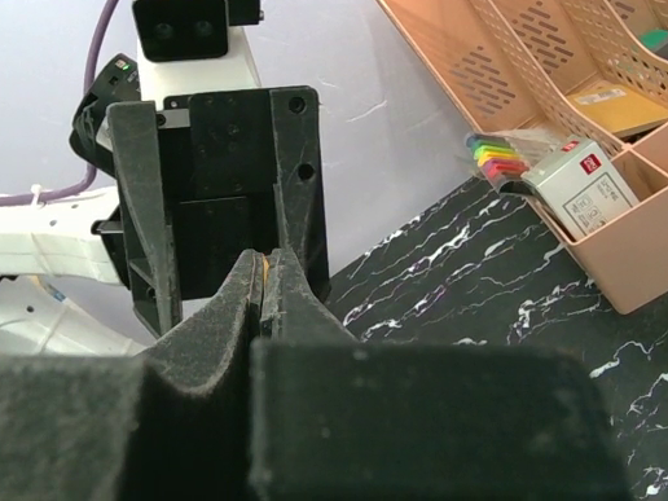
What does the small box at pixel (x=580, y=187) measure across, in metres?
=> 0.06 meters
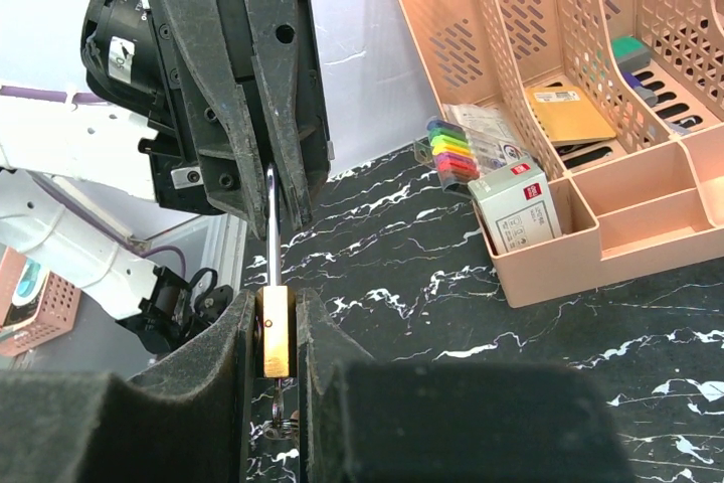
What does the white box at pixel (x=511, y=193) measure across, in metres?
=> 0.06 meters
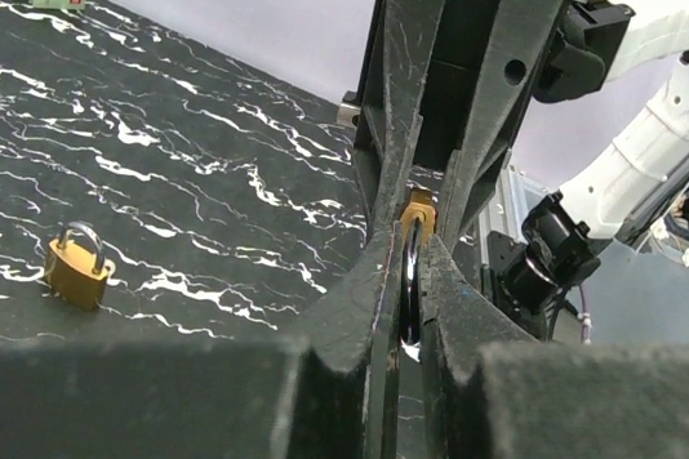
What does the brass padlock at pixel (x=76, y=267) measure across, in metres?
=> 0.05 meters
